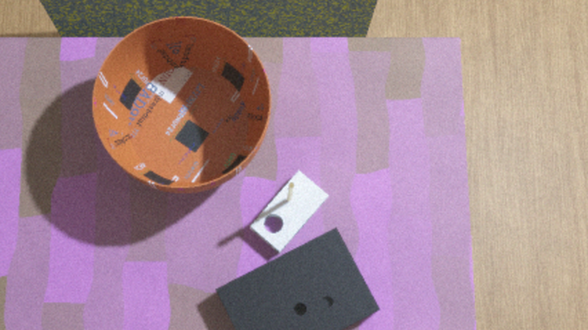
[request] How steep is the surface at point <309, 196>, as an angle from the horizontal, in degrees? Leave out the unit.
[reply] 0
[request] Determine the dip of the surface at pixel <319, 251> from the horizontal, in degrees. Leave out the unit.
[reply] 0
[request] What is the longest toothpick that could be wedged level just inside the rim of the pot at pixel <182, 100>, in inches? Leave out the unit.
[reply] 6
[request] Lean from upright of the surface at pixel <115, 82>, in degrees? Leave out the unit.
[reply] 13
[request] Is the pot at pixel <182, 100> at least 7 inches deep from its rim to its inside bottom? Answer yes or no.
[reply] No.
